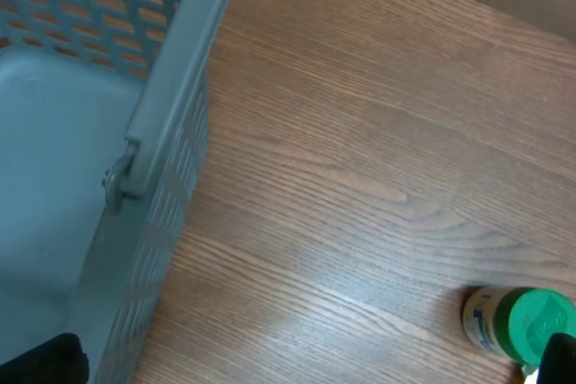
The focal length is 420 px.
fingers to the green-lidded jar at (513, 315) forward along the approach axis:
15.8 centimetres.
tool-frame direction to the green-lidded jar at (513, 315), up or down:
Down.
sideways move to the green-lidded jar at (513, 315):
15.6 centimetres to the right.
